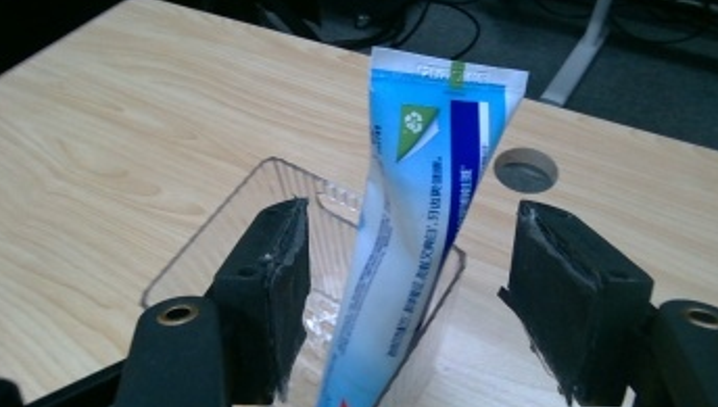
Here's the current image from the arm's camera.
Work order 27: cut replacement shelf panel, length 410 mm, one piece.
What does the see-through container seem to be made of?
Clear plastic
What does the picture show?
A blue-and-white toothpaste tube stands upright between two black gripper fingers, with a clear container on the table behind it.
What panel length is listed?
The listed panel length is 410 mm.
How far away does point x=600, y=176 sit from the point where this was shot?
34.4 centimetres
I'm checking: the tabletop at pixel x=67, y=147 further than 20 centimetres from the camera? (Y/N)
Y
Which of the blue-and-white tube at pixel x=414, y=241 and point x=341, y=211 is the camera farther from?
Point x=341, y=211
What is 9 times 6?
9 times 6 is 54.
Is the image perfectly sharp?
No, it looks a little soft and grainy.
